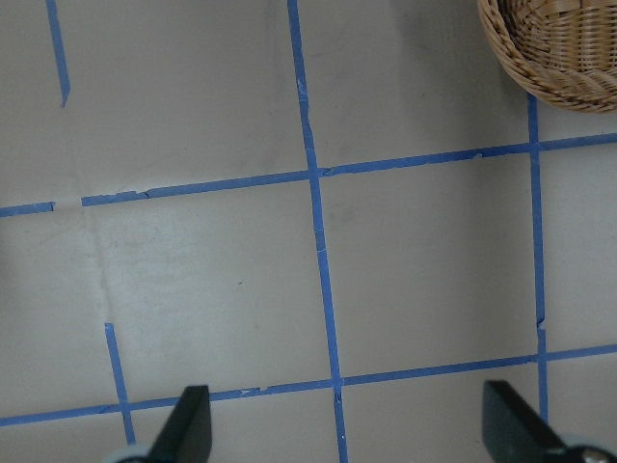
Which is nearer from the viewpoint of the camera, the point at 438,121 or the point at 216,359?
the point at 438,121

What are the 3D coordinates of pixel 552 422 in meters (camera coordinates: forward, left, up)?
(0.518, -0.283, -0.220)

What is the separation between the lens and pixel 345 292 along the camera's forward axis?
0.492 meters

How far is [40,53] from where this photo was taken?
449 millimetres

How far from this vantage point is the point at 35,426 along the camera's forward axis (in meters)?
0.507

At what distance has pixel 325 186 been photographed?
0.474 m

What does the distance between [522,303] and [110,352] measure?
46.0 centimetres

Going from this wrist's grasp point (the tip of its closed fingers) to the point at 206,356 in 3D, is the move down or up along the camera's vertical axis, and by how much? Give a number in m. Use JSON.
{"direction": "down", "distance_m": 0.080}

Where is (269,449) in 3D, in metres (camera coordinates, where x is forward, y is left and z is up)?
(0.519, 0.047, -0.250)

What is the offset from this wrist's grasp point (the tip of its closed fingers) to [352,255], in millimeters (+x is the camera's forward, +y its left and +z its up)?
(325, -34, 34)

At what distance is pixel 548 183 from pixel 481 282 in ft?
0.413

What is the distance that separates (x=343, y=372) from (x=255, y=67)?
1.125ft

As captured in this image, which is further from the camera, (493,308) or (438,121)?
(493,308)

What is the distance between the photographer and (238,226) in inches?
18.83

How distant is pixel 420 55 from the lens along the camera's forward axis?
0.455 metres

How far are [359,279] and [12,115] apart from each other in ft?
1.311

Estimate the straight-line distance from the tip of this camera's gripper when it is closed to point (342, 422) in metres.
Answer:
0.390

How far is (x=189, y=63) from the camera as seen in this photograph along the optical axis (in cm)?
45.2

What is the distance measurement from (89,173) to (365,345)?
1.149 ft

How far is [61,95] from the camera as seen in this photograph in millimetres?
455

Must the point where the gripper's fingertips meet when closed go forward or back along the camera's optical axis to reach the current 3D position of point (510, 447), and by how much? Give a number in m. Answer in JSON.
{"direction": "back", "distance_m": 0.036}

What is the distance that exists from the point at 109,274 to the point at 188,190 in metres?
0.127

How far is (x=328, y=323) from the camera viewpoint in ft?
1.629

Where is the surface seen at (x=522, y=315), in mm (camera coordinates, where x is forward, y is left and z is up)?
(498, -236, -92)
